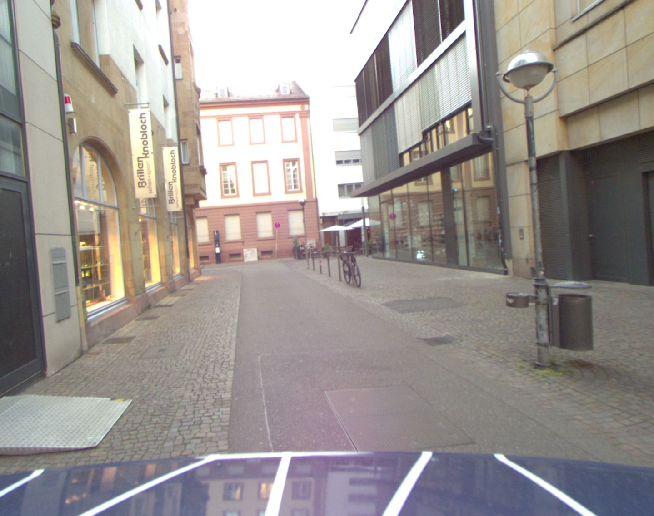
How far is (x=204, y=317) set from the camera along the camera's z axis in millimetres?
9282

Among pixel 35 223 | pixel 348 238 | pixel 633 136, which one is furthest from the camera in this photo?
pixel 348 238

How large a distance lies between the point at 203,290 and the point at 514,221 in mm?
10437

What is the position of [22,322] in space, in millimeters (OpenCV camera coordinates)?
(-3518, 738, 4425)

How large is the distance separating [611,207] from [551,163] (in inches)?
72.9

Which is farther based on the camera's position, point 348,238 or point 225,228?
point 348,238

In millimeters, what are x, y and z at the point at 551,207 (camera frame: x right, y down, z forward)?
(5486, -1273, 10890)

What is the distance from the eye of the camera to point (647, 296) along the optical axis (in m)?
8.81

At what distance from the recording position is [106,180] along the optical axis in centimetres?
872

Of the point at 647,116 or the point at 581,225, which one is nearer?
the point at 647,116

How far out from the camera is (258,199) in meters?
34.8

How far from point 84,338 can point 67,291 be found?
3.21 ft

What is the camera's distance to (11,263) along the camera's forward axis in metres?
4.34

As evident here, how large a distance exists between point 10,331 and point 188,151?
14.9m

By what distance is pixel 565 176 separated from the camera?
10.2m

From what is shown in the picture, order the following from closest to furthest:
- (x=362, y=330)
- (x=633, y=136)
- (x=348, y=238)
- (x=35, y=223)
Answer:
(x=35, y=223)
(x=362, y=330)
(x=633, y=136)
(x=348, y=238)

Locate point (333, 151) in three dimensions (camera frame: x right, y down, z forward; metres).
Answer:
(0.24, -9.23, 35.83)

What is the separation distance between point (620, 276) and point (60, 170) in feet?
36.1

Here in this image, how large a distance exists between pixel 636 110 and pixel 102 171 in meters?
10.6

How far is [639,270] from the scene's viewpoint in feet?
30.3

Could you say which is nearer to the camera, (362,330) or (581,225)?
(362,330)

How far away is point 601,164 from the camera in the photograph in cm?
977

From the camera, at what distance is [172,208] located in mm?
13308
